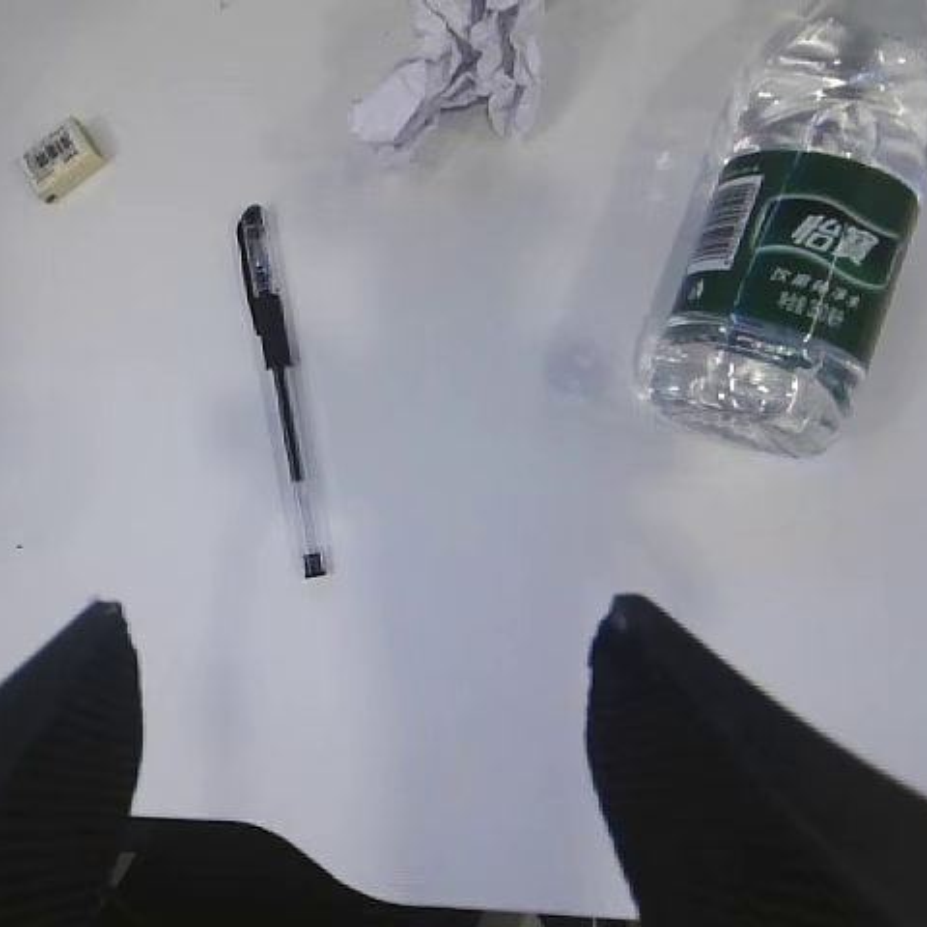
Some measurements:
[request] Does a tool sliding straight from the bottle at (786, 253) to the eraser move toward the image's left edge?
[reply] yes
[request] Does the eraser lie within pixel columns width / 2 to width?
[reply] no
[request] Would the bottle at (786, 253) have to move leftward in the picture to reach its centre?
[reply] yes
